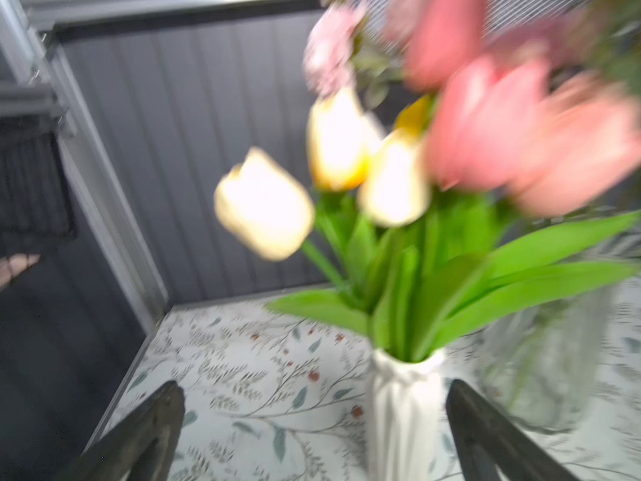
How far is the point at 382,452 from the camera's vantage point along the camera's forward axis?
0.727ft

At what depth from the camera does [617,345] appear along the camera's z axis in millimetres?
379

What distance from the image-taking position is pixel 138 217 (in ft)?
1.554

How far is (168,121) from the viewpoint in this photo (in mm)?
413

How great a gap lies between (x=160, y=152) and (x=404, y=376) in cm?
45.9

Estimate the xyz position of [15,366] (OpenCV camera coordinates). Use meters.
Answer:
(-0.353, 0.136, 0.300)

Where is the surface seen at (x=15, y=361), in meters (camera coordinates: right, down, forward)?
(-0.355, 0.131, 0.300)

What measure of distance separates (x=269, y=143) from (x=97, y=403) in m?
0.457

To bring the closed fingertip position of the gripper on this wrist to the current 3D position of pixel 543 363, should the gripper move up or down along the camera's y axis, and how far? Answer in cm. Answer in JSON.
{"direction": "down", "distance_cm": 6.2}

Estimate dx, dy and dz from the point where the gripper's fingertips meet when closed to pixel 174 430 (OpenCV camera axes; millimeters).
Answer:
(-46, 9, -8)

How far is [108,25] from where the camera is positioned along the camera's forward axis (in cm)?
35.6

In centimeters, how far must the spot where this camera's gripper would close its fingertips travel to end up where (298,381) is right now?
31.0

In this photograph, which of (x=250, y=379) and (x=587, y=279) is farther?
(x=250, y=379)

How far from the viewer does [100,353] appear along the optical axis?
0.414 meters

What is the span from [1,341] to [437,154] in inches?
18.33

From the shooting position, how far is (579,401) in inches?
11.23

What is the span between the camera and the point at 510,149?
0.336 ft

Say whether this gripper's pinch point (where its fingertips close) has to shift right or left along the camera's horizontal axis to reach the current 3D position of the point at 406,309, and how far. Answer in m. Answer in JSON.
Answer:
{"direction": "right", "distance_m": 0.054}

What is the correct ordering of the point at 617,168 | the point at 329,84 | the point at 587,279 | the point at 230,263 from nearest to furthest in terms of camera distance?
the point at 617,168
the point at 587,279
the point at 329,84
the point at 230,263

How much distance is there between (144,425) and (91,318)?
0.463 m

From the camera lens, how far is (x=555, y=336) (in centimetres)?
25.5

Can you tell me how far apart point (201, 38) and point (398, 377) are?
1.508 feet

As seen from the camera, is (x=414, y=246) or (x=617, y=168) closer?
(x=617, y=168)

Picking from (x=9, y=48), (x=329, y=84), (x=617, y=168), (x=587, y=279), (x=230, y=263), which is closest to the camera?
(x=617, y=168)

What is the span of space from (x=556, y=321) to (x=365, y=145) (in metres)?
0.250

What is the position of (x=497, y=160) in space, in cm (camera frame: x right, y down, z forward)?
(6.7, -2.8, 10.4)

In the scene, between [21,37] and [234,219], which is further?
[21,37]
